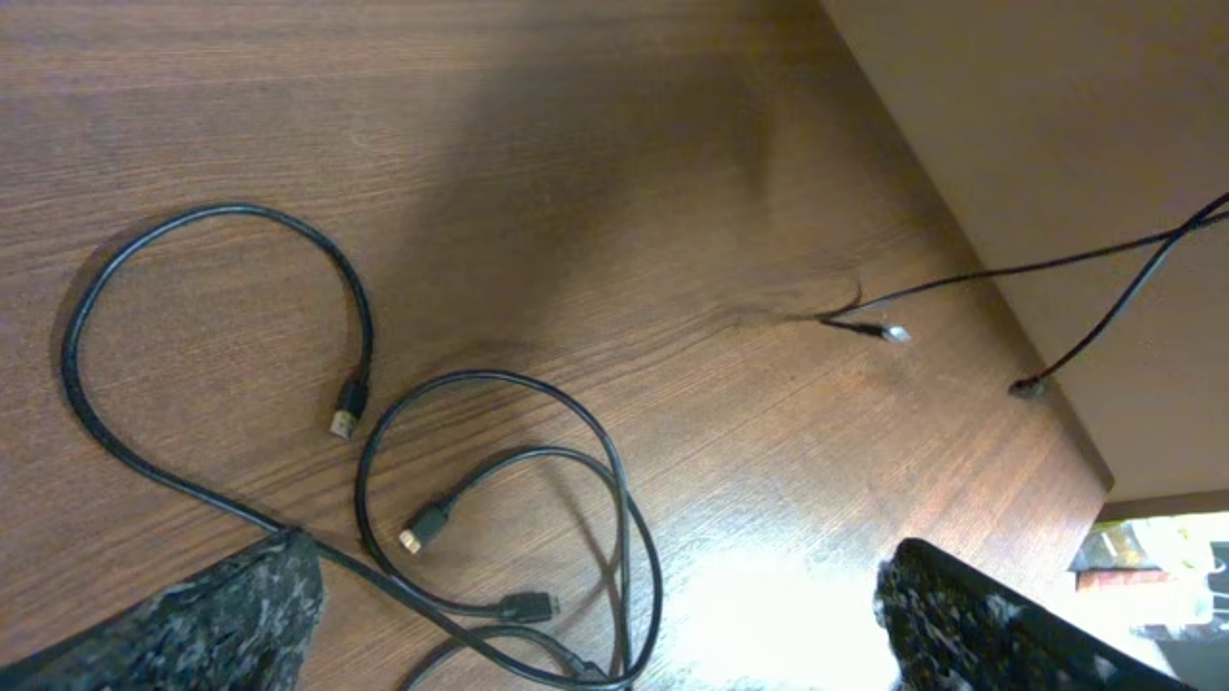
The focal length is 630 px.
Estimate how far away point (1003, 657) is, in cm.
7.0
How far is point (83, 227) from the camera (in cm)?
32.1
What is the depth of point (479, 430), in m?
0.387
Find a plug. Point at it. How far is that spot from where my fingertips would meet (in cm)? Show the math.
Where the fingertips would meet: pixel (609, 567), depth ≈ 9.5 cm
Plug: pixel (527, 607), depth ≈ 35.9 cm
Forward = object depth − fingertip depth = 35.9 − 9.5 = 26.4 cm
Right of the fingertips ≈ -5.0 cm
Down from the fingertips ≈ 11.7 cm
Distance = √(forward² + right² + down²) = √(26.4² + (-5.0)² + 11.7²) = 29.3 cm
